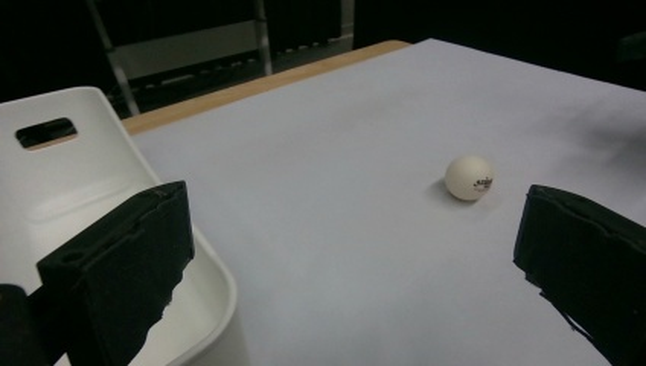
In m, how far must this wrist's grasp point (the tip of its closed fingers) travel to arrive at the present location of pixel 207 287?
0.106

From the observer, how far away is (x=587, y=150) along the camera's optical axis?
1.193 ft

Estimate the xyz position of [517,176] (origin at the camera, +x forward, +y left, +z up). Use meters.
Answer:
(0.330, -0.195, 0.007)

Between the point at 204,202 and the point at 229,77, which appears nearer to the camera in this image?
the point at 204,202

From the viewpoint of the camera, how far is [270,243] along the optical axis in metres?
0.265

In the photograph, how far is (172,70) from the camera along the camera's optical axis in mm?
1716

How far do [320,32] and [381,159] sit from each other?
2417 mm

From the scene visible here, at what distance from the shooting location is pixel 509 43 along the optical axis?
794mm

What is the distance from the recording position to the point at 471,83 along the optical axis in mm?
509

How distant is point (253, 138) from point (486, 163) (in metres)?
0.250

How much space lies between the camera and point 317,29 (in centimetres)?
247.3

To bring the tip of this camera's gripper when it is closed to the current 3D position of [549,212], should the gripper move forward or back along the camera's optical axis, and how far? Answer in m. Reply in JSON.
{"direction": "back", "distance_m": 0.040}

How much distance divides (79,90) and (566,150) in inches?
19.02

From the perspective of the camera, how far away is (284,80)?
570mm

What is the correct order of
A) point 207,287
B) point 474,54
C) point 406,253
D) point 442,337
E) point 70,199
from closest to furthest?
point 207,287 → point 442,337 → point 406,253 → point 70,199 → point 474,54

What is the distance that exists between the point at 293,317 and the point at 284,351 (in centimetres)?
2.2

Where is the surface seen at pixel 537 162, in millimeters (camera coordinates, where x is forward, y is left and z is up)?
(348, -226, 22)

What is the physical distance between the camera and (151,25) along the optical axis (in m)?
1.584

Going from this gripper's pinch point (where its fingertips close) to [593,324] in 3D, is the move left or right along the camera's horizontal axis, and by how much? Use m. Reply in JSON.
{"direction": "right", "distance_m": 0.045}

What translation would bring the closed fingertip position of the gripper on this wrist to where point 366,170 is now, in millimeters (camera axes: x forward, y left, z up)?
(226, -35, 21)

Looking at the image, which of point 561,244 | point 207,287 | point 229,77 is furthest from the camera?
point 229,77

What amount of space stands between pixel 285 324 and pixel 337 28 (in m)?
2.722

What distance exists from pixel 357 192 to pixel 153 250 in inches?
9.88

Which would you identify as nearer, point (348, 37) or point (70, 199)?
point (70, 199)

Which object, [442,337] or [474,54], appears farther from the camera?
[474,54]

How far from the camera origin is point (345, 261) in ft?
0.822

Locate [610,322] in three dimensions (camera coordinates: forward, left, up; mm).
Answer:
(63, -55, -27)
